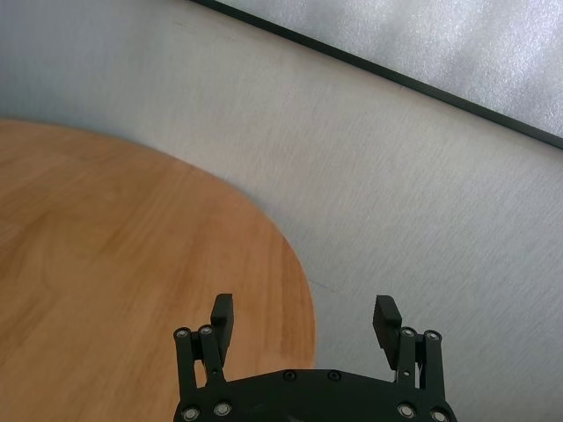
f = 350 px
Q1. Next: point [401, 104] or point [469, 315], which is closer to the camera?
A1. Point [401, 104].

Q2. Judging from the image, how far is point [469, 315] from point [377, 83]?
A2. 40.5cm.

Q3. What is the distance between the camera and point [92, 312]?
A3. 29.0cm.

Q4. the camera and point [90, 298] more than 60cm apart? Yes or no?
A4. No.

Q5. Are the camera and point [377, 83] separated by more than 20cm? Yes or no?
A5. Yes.

